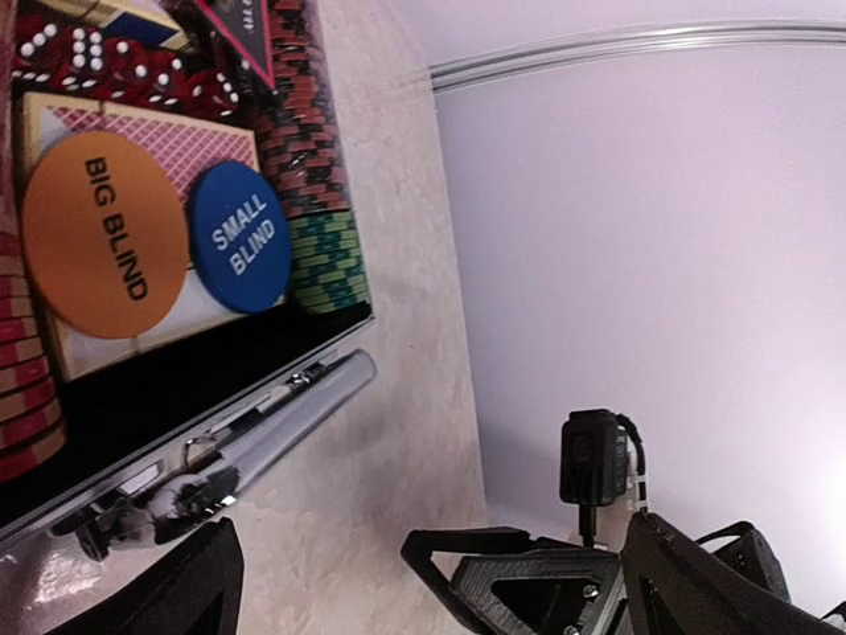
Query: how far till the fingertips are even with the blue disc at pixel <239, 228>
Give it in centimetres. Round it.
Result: 7 cm
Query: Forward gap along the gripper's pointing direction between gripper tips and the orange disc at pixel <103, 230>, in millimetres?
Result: 23 mm
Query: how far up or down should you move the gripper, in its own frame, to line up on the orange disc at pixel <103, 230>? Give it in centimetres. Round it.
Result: up by 7 cm
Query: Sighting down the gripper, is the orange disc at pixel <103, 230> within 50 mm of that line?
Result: no
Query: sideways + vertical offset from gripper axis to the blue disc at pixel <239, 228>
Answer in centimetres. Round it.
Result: left by 6 cm, then up by 5 cm
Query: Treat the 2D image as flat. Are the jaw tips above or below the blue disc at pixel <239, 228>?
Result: below
